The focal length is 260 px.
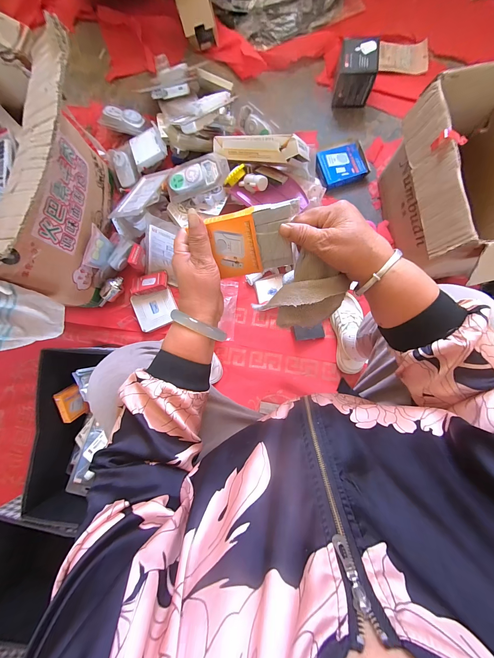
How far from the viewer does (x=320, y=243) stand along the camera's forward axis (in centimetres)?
27.1

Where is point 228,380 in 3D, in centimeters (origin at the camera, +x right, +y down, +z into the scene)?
(-5.7, 16.1, 79.3)

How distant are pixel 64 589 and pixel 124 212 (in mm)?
777

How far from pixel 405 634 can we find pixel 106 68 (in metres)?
1.49

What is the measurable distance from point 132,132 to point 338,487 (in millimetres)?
1116

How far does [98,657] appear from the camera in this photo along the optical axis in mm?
132

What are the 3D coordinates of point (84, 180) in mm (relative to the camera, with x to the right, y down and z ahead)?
(-435, -398, 683)

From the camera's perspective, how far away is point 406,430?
0.808 ft

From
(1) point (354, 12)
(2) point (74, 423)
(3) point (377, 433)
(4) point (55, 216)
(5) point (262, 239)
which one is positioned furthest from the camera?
(1) point (354, 12)

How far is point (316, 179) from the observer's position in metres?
0.84

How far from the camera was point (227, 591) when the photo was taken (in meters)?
0.15

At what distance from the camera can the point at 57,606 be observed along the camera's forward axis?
171 millimetres

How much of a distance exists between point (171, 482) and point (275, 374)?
0.56 meters

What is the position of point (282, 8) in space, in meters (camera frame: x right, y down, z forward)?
(0.122, -1.107, 0.882)

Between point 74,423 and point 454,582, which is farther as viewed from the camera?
point 74,423

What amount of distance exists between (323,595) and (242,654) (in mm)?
50

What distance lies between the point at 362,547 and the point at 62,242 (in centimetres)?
79.9

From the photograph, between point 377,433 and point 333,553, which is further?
point 377,433

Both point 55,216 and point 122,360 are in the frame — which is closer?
point 122,360

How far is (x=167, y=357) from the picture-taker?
1.020 feet

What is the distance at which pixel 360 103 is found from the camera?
85.4 cm

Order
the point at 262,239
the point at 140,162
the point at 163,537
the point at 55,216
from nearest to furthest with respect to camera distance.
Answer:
the point at 163,537 → the point at 262,239 → the point at 55,216 → the point at 140,162

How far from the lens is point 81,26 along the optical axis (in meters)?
0.96
